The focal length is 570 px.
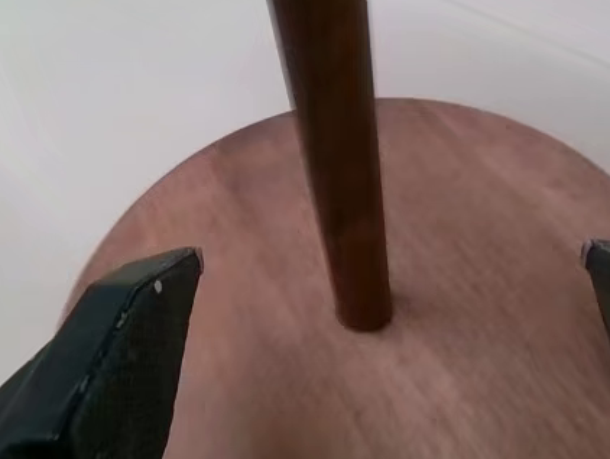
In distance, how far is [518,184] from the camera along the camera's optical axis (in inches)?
5.79

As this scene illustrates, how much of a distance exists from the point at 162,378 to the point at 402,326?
0.059 m

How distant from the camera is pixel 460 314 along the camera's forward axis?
0.124 metres

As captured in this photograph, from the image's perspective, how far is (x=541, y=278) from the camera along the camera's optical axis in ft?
0.415

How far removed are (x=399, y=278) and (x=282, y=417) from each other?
0.041m

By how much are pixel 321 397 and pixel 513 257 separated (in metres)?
0.055

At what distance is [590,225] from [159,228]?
11.0 centimetres

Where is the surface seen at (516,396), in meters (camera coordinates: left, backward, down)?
(-0.042, -0.111, 0.033)

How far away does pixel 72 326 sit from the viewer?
70mm

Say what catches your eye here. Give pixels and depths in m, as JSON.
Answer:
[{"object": "wooden pole", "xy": [317, 81], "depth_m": 0.073}]

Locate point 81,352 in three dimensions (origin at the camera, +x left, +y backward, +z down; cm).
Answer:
(2.5, -6.5, 1.4)

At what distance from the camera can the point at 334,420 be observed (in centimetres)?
11.4

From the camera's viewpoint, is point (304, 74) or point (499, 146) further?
point (499, 146)

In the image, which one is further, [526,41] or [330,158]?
[526,41]

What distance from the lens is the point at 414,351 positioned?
0.395 feet

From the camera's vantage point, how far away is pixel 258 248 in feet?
0.477

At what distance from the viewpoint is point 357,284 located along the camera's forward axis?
0.351 feet

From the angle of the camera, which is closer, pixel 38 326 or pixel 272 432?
pixel 272 432
